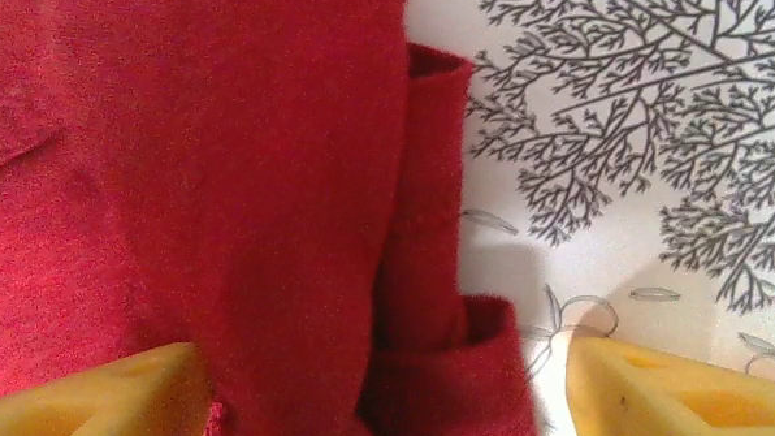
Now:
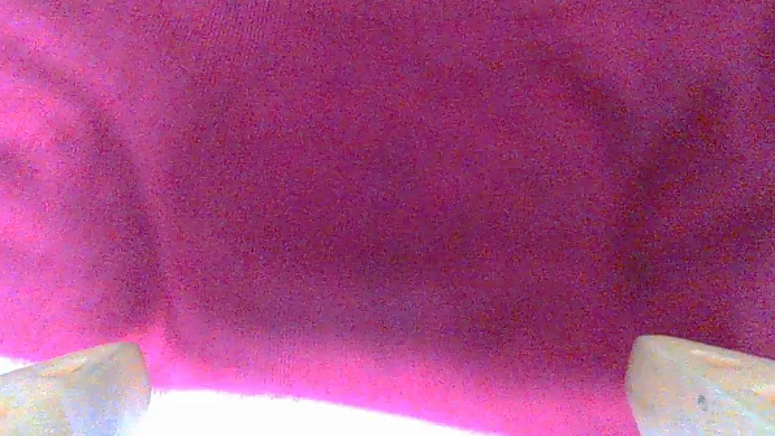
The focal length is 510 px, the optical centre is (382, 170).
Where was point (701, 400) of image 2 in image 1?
on the gripper
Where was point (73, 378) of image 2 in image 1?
on the gripper
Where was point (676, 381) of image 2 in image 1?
on the gripper
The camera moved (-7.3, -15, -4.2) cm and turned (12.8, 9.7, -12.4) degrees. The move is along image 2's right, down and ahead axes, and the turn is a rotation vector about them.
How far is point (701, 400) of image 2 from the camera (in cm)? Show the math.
In image 1: it moves with the camera, so can't triangulate
Depth: about 7.4 cm
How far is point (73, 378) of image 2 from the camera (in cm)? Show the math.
In image 1: it moves with the camera, so can't triangulate
Depth: about 7.6 cm
